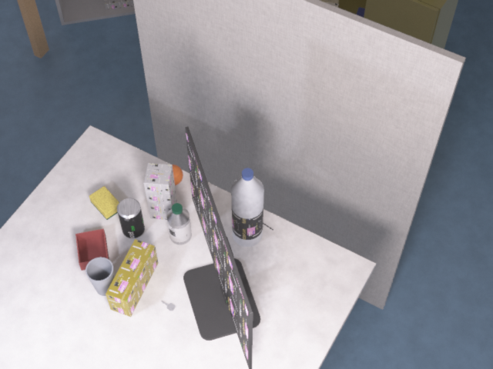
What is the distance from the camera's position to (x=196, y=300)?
2.226m

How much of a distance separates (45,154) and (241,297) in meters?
2.051

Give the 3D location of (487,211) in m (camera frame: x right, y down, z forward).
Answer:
(1.018, 0.112, 3.432)

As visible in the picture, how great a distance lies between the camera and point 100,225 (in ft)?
7.780

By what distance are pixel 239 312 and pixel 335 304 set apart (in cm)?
44.1

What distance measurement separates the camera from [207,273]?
7.457ft

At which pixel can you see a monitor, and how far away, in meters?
(206,276), 2.267 meters

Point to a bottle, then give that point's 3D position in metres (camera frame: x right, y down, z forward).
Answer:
[247,209], at (0.003, 0.067, 2.164)

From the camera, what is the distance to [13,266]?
229.6 centimetres

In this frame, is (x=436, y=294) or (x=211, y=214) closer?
(x=211, y=214)

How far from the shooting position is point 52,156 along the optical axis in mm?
3591

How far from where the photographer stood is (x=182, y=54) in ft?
8.504

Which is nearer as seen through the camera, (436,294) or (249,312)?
(249,312)

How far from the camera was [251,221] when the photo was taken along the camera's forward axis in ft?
7.268

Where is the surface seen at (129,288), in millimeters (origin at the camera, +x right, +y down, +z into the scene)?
(-309, 276, 2147)

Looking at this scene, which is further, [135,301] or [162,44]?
[162,44]

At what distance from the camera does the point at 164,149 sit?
122.86 inches

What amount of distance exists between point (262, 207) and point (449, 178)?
61.75 inches

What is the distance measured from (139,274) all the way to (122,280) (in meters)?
0.045
